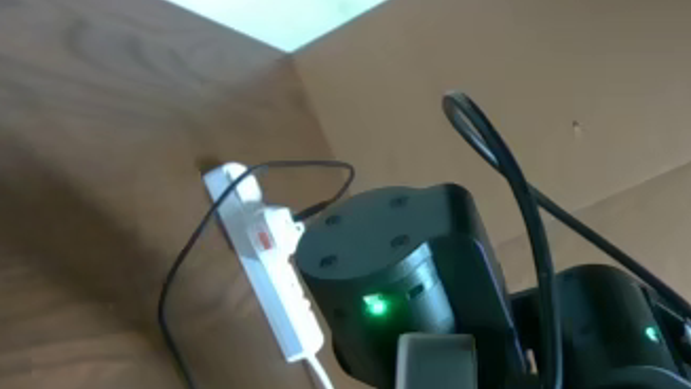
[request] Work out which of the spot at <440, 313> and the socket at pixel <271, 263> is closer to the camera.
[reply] the spot at <440, 313>
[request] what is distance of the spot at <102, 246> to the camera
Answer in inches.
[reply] 21.0in
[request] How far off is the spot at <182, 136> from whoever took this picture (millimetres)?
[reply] 724mm
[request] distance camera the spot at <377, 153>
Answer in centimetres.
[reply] 109.8cm
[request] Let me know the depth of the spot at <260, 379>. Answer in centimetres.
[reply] 63.9cm
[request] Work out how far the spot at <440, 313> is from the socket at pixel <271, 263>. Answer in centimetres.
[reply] 46.5cm
